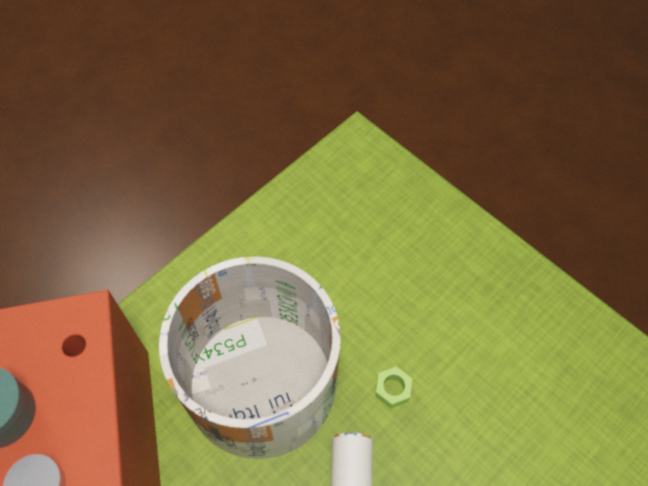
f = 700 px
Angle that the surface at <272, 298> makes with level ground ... 89 deg
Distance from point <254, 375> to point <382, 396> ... 63 millimeters
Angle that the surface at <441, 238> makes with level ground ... 0 deg
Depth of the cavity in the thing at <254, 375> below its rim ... 59 millimeters
